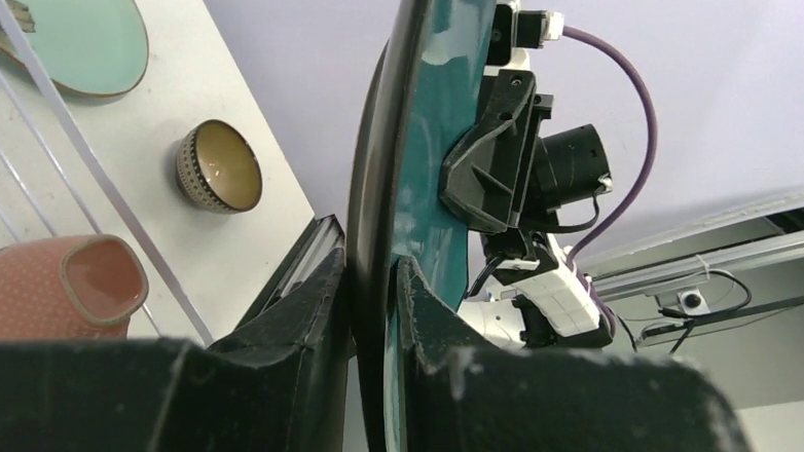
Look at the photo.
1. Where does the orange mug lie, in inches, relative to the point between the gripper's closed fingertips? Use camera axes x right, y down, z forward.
(-6.6, 0.9, 3.0)
